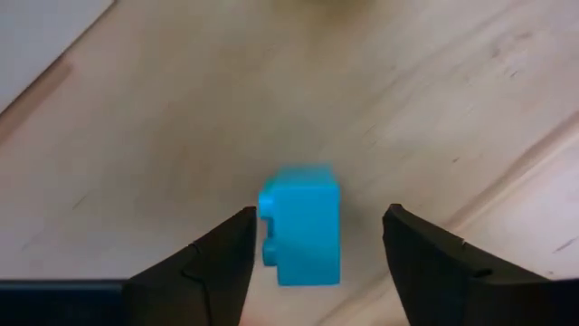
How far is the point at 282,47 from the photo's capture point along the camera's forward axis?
0.104 metres

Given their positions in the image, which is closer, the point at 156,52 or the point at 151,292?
the point at 151,292

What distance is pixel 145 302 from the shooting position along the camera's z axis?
0.137 feet

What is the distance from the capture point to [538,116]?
107 mm

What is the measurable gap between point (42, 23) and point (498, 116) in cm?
16.5

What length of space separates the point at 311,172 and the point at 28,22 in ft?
0.364

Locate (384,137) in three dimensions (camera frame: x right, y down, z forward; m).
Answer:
(0.034, -0.011, 0.110)

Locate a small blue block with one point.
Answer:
[300, 237]

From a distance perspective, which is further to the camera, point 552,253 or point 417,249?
point 552,253

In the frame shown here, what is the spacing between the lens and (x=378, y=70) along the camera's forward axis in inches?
4.13

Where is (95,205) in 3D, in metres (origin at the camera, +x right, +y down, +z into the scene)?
(-0.079, 0.016, 0.117)

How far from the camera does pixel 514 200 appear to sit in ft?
0.375

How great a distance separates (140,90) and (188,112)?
0.019 meters

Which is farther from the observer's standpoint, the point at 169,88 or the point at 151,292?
the point at 169,88

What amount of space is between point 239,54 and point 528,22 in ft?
0.333

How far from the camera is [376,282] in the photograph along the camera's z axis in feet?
0.402

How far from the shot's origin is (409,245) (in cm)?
8.2

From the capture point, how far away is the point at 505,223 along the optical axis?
0.116 meters
